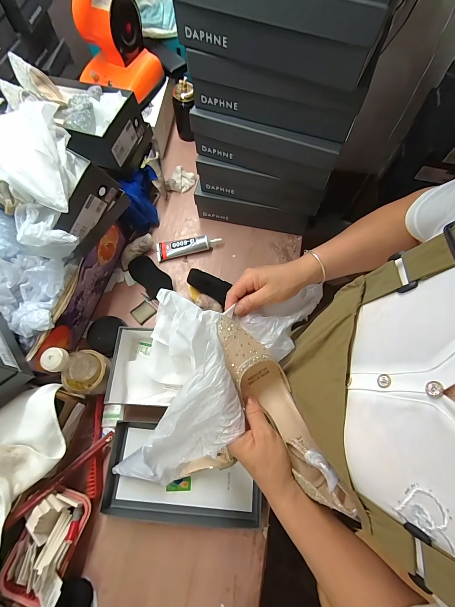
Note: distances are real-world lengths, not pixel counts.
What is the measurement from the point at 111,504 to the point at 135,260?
1.735ft

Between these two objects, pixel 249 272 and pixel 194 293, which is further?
pixel 194 293

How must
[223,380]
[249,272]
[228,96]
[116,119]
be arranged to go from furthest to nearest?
1. [116,119]
2. [228,96]
3. [249,272]
4. [223,380]

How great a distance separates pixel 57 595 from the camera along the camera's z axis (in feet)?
1.458

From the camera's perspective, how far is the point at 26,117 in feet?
1.466

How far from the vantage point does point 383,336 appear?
0.255 m

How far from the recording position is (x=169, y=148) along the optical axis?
34.03 inches

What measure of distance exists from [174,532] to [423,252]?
60.8cm

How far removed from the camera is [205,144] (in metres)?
0.591

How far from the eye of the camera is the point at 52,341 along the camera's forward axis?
1.924 ft

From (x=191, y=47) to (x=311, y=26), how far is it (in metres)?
0.200

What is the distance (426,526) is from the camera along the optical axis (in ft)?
0.625

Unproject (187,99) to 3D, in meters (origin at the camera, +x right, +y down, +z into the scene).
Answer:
(-0.111, -0.573, 0.780)

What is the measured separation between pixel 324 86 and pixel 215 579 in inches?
33.35

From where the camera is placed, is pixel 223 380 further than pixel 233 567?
No

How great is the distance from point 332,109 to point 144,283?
0.532m

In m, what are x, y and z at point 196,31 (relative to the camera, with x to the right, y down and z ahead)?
(-0.046, -0.412, 0.420)

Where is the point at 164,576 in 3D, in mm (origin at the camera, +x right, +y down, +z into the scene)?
(-115, 500, 508)

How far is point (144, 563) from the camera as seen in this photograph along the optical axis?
512mm

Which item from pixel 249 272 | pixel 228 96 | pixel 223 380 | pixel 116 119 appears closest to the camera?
pixel 223 380

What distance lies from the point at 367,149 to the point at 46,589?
5.125 ft

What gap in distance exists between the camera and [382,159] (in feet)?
3.879
